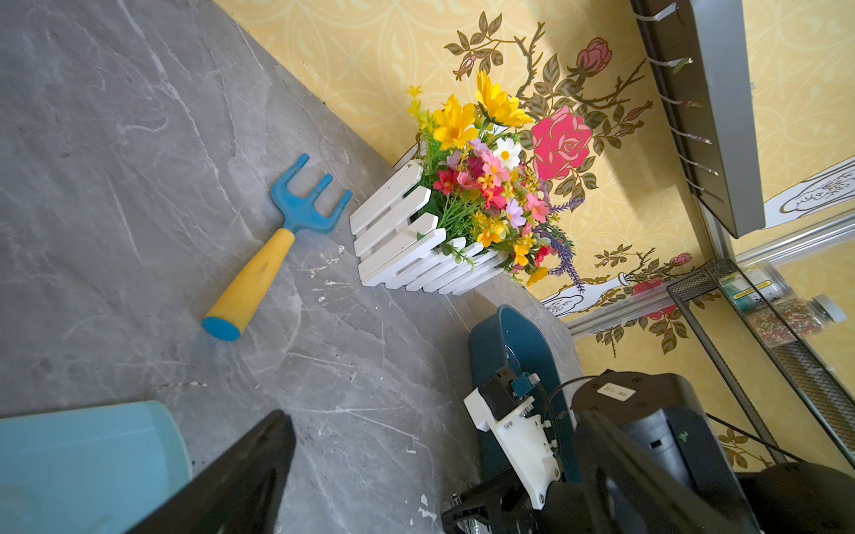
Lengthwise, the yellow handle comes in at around 99 millimetres.
